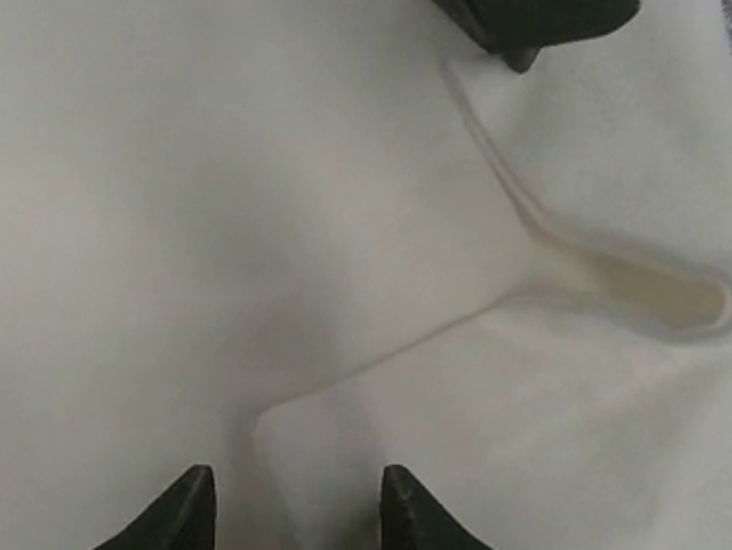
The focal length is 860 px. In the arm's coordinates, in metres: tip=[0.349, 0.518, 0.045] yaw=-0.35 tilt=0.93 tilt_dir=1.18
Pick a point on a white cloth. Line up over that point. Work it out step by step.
White cloth: pixel (90, 90)
Going straight down, the gripper lands at: (291, 477)
Error right in the image: about -0.040 m
Error up in the image: about 0.074 m
Image right, in the arm's axes = (cos(yaw), sin(yaw)) = (cos(-0.35), sin(-0.35)) = (0.939, -0.343)
Image up, in the arm's axes = (-sin(yaw), cos(yaw)) = (0.343, 0.939)
Move = error right * image right + error up * image up = -0.040 * (0.939, -0.343) + 0.074 * (0.343, 0.939) = (-0.012, 0.083) m
Target = tip + move = (0.349, 0.518) + (-0.012, 0.083) = (0.337, 0.601) m
Distance to move = sqrt((-0.012)^2 + 0.083^2) = 0.084 m
Lined up to begin with (within 0.02 m)? 0.084 >= 0.02, so no
